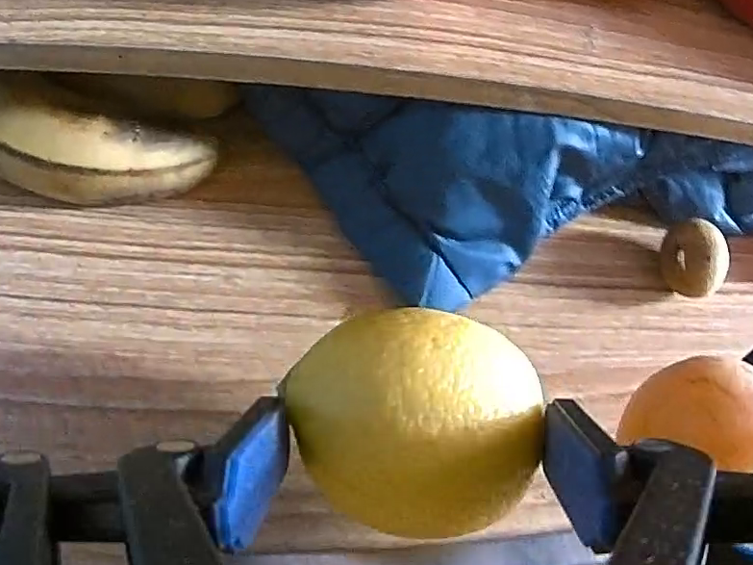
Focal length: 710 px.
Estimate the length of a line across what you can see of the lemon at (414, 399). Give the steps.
True size ≈ 4.8 cm
Edges: (414, 308), (414, 538)
Apparent size = 538 − 308 = 230 px
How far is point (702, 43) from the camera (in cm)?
23.3
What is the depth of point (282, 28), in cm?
19.1
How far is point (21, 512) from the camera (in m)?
0.075
